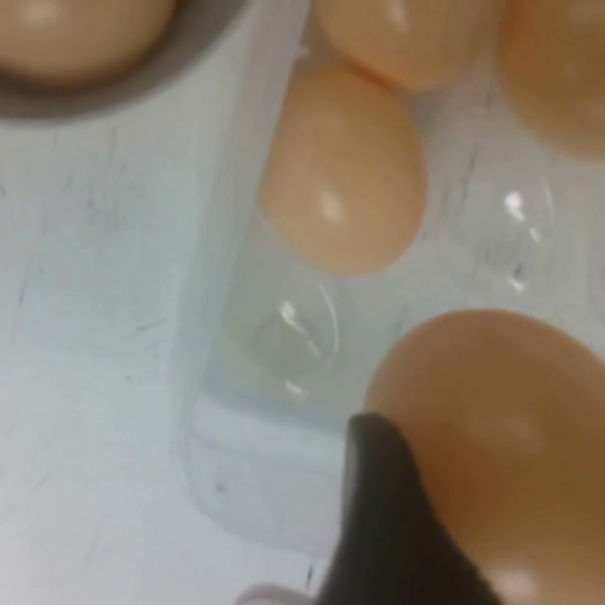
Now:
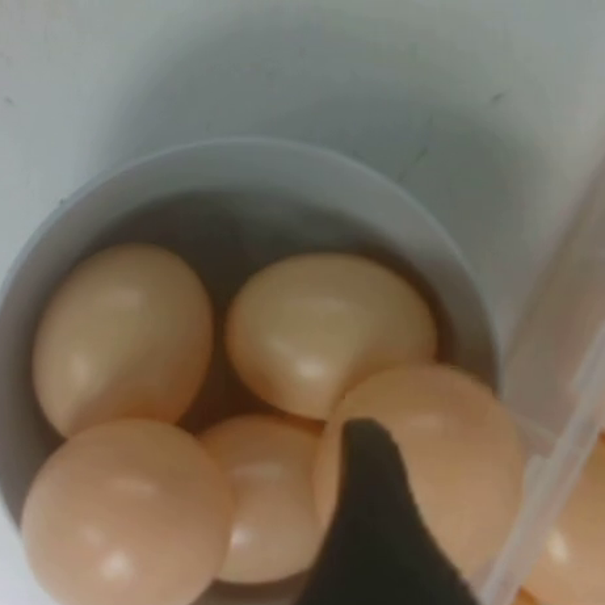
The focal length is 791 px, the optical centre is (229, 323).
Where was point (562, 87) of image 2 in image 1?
out of view
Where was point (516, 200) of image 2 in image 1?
out of view
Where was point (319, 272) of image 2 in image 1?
out of view
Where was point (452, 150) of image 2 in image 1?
out of view
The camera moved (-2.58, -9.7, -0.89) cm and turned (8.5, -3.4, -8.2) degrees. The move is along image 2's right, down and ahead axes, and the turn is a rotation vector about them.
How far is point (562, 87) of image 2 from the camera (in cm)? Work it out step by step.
Match in image 1: out of view, so can't triangulate
Depth: about 23.7 cm
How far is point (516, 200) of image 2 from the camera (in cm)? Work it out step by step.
Match in image 1: out of view, so can't triangulate
Depth: about 23.9 cm
